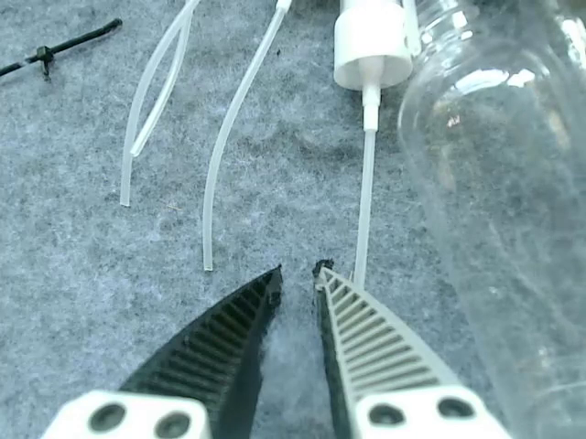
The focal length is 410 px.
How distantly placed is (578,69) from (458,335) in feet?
0.283

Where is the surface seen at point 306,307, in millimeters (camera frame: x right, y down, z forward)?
(4, 29, 136)

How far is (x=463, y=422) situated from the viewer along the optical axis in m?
0.071

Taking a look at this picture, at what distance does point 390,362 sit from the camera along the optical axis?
0.299 feet

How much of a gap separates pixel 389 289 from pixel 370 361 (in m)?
0.042

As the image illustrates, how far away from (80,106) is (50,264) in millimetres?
62

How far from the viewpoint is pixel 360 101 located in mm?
134

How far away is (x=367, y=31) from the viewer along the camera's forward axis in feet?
0.380

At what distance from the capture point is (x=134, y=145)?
6.03 inches

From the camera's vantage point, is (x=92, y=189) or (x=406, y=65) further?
(x=92, y=189)

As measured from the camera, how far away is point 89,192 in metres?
0.157

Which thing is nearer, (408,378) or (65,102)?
(408,378)

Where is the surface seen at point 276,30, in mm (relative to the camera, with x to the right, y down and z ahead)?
(-5, -64, 141)

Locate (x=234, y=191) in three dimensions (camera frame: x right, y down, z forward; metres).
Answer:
(-0.020, -0.009, 0.143)

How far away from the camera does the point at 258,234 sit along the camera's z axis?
14.1cm

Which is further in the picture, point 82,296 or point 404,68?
point 82,296

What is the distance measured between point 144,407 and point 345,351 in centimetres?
4.5

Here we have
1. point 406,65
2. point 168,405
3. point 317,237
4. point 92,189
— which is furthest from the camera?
point 92,189

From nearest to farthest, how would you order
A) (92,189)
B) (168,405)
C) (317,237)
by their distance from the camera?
(168,405), (317,237), (92,189)

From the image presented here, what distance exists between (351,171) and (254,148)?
0.113ft

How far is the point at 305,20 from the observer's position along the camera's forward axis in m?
0.140

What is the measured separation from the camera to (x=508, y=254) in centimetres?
12.3

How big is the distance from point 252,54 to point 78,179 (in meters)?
0.081
